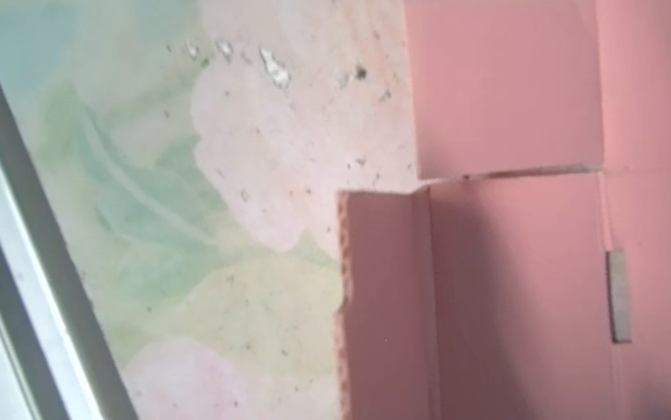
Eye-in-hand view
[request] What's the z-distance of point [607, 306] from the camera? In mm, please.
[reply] It's 109 mm away.
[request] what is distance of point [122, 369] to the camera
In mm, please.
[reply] It's roughly 160 mm from the lens.
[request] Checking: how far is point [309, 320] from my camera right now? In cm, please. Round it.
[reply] It's roughly 14 cm from the lens.
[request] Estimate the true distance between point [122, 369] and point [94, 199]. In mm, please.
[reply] approx 43 mm
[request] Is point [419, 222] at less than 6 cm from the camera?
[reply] nope
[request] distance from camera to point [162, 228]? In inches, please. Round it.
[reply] Roughly 6 in from the viewpoint.
